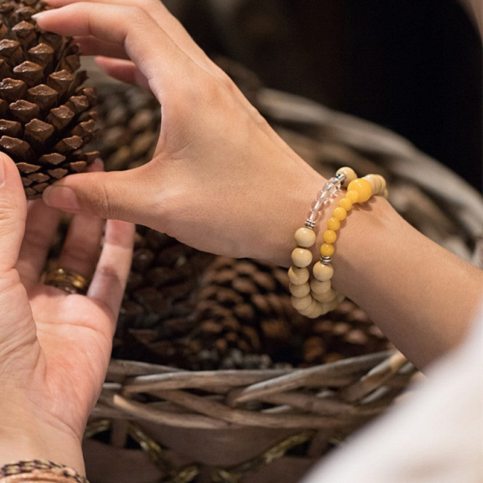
1. Distance from camera: which is greater, the spot at pixel [194, 343] or the spot at pixel [183, 201]?
The spot at pixel [194, 343] is deeper.
2. Work out how far the gold ring located at [66, 281] is from the camera's viewpoint.
Depth: 17.1 inches.
3. Could you estimate how far the spot at pixel [131, 392] is from the camera?
About 16.3 inches from the camera.
4. Distance of the spot at pixel [271, 200] from the lens?
Close to 16.0 inches.
